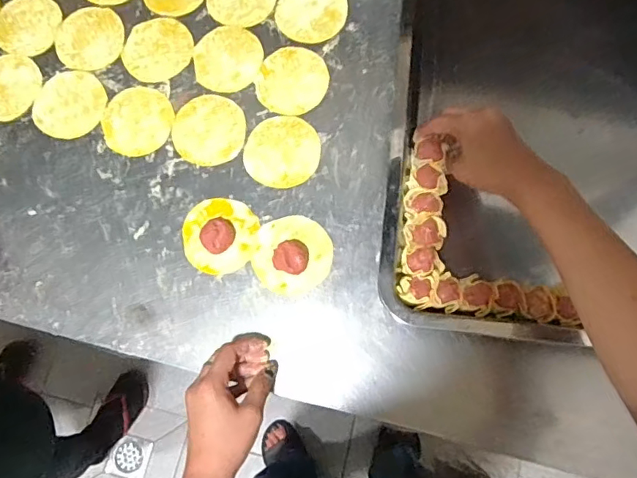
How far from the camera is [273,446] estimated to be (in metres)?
1.232

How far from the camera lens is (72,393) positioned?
128.2cm

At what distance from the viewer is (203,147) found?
1.902ft

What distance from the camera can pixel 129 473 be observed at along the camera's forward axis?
1.253 metres

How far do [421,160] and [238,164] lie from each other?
0.197 meters

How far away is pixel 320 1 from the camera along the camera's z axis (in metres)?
0.624

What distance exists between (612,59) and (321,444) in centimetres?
100.5

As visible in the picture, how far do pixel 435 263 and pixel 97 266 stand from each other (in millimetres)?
351

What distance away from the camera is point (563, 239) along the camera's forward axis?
0.413 metres

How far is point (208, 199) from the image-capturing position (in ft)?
1.846

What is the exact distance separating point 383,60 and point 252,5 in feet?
0.562

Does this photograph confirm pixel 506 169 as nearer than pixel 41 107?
Yes

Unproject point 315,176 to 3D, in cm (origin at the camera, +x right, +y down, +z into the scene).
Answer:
(-0.5, -6.8, 57.1)

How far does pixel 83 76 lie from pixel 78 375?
957 mm

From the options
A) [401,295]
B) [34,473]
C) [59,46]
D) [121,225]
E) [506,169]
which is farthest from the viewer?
[34,473]

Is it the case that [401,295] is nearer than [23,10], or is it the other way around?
[401,295]

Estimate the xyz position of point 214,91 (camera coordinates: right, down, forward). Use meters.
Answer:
(-0.121, -0.167, 0.595)

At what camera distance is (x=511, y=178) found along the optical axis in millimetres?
450

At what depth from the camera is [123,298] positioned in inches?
21.04

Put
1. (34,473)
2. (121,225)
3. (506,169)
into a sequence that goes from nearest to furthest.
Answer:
(506,169)
(121,225)
(34,473)

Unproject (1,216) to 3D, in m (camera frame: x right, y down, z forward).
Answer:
(-0.352, -0.025, 0.559)

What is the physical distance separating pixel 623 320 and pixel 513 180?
0.460ft

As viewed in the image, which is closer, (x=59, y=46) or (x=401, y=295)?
(x=401, y=295)
